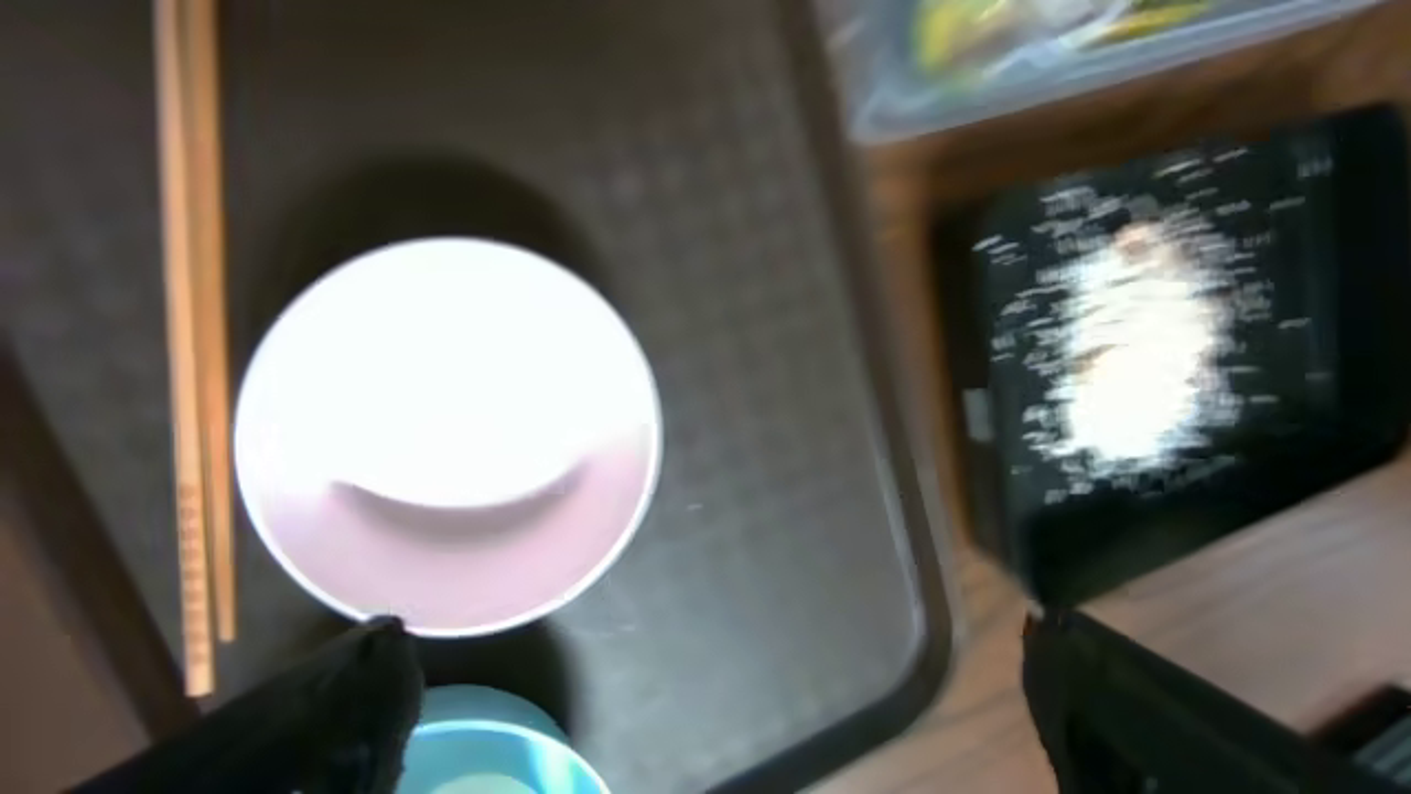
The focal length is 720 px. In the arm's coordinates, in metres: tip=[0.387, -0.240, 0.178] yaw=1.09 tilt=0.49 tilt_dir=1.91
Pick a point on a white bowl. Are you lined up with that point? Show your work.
White bowl: at (446, 433)
Where the gripper would land: (542, 439)
Gap right in the image ~ -0.034 m
Gap up in the image ~ 0.004 m
Image right, in the arm's axes = (cos(yaw), sin(yaw)) = (cos(1.09), sin(1.09)) = (0.462, 0.887)
Image up, in the arm's axes = (-sin(yaw), cos(yaw)) = (-0.887, 0.462)
Move = gap right * image right + gap up * image up = -0.034 * (0.462, 0.887) + 0.004 * (-0.887, 0.462) = (-0.019, -0.028) m
Goal = tip + move = (0.387, -0.240) + (-0.019, -0.028) = (0.368, -0.268) m
Distance to move = sqrt((-0.019)**2 + (-0.028)**2) = 0.034 m
Lined up (within 0.02 m)? 0.034 >= 0.02, so no
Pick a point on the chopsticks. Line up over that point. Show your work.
Chopsticks: at (195, 331)
Where the gripper would land: (542, 439)
Gap right in the image ~ -0.108 m
Gap up in the image ~ 0.040 m
Image right, in the arm's axes = (cos(yaw), sin(yaw)) = (cos(1.09), sin(1.09)) = (0.462, 0.887)
Image up, in the arm's axes = (-sin(yaw), cos(yaw)) = (-0.887, 0.462)
Move = gap right * image right + gap up * image up = -0.108 * (0.462, 0.887) + 0.040 * (-0.887, 0.462) = (-0.085, -0.077) m
Goal = tip + move = (0.387, -0.240) + (-0.085, -0.077) = (0.302, -0.317) m
Distance to move = sqrt((-0.085)**2 + (-0.077)**2) = 0.115 m
Lined up to begin with (within 0.02 m)? 0.115 >= 0.02, so no
